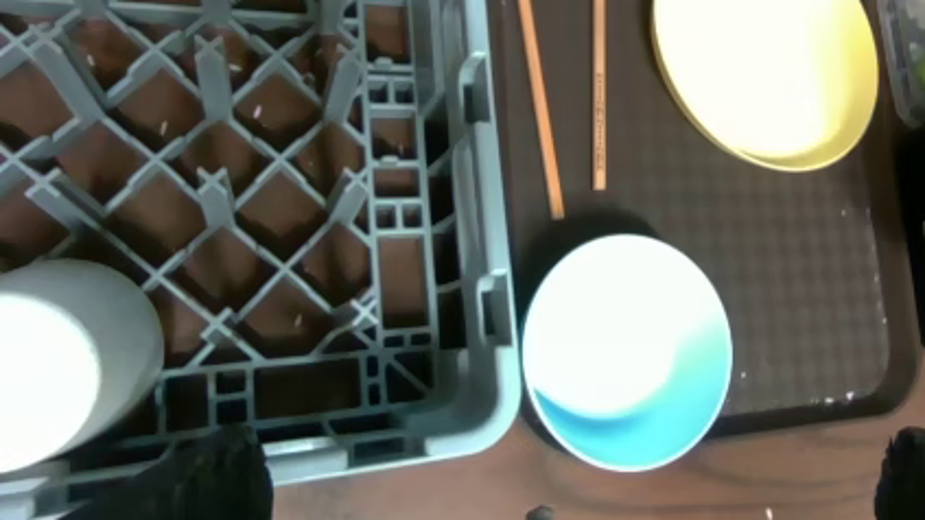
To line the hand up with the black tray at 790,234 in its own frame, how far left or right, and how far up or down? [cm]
15.1 right; 14.8 down
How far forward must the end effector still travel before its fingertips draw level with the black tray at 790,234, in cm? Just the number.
35.4
